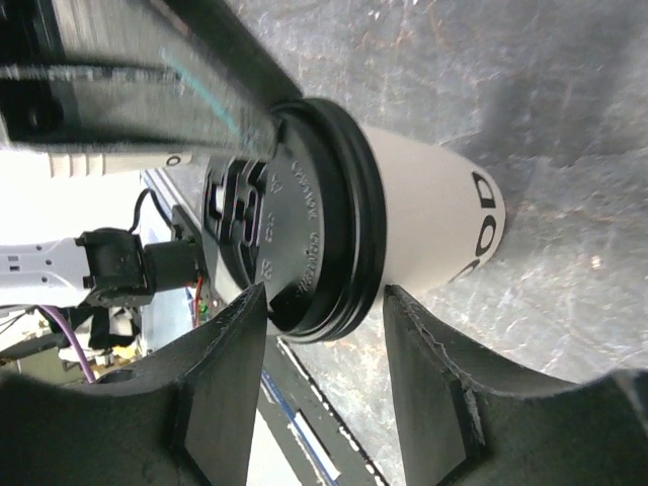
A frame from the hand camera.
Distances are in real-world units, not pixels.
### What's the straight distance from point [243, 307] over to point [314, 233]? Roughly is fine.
3 centimeters

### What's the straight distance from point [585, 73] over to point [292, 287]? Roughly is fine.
15 centimeters

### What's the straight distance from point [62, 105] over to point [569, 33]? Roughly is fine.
19 centimeters

